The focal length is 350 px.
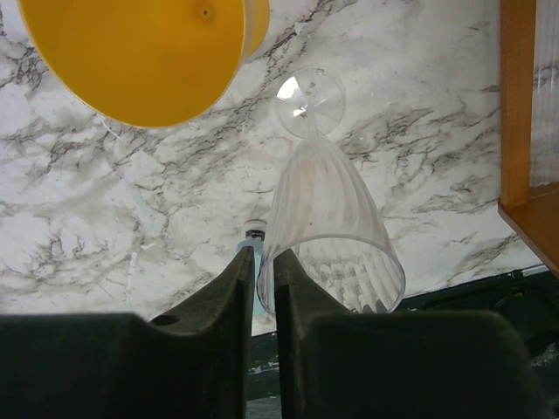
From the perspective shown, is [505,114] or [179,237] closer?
[505,114]

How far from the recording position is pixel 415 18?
257mm

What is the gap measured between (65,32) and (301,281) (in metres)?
0.13

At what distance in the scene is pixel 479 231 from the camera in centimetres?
34.8

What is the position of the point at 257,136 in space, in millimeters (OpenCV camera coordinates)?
(-22, -68, 312)

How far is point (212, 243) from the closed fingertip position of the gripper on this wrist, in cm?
23.9

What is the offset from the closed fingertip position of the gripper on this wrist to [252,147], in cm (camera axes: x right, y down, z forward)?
(-1.9, -7.7, 16.9)

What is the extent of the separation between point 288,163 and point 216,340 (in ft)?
0.83

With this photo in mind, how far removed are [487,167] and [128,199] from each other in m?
0.35

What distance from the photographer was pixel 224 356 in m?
0.07

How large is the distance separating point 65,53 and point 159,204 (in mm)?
234

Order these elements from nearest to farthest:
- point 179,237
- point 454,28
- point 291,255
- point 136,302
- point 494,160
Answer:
1. point 291,255
2. point 454,28
3. point 494,160
4. point 179,237
5. point 136,302

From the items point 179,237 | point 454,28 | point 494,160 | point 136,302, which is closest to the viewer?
point 454,28

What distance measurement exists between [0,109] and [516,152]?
1.504 feet

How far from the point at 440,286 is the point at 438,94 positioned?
0.22 meters

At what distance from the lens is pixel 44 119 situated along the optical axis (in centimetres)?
31.7

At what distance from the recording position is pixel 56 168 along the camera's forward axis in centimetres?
34.2

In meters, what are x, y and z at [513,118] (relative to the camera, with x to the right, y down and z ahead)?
(0.183, -0.073, 0.269)

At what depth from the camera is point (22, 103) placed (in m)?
0.31

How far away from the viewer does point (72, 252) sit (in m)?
0.40

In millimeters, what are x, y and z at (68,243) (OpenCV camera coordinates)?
(-244, 37, 391)

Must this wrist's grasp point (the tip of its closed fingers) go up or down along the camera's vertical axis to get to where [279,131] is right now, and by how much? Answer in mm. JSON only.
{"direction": "up", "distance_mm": 90}

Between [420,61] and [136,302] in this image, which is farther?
[136,302]

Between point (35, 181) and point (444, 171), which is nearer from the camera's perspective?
point (444, 171)

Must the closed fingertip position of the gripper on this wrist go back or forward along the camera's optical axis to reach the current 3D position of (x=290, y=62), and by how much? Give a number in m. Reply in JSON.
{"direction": "forward", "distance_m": 0.129}

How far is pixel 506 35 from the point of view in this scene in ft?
0.80

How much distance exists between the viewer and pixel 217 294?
93 millimetres
